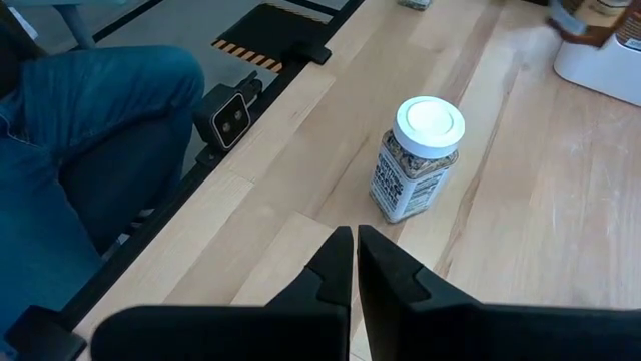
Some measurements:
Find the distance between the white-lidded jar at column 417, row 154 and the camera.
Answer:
20.7 centimeters
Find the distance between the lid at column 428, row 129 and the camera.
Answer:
20.5 centimeters
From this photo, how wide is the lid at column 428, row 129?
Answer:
4.2 centimeters
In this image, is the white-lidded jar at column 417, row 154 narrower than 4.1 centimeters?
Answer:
nope
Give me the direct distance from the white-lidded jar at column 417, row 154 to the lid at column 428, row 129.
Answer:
1.7 centimeters
